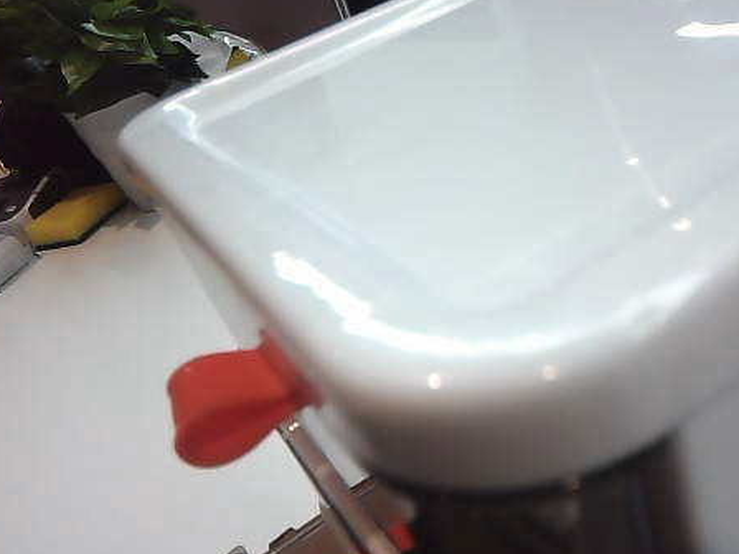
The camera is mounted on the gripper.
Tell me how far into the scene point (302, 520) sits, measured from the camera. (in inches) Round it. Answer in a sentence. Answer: The camera sees point (302, 520) at a depth of 16 in.
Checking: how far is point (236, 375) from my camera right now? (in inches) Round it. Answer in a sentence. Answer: Point (236, 375) lies at roughly 4 in from the camera.
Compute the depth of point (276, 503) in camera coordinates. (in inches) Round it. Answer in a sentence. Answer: The camera is separated from point (276, 503) by 17 in.
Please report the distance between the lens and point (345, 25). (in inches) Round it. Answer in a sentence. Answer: Measured from the camera, point (345, 25) is 6 in away.
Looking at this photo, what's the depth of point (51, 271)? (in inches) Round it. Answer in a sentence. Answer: Point (51, 271) lies at roughly 34 in from the camera.
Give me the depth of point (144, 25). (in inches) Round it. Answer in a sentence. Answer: Point (144, 25) has a depth from the camera of 32 in.
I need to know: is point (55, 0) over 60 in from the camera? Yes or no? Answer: No
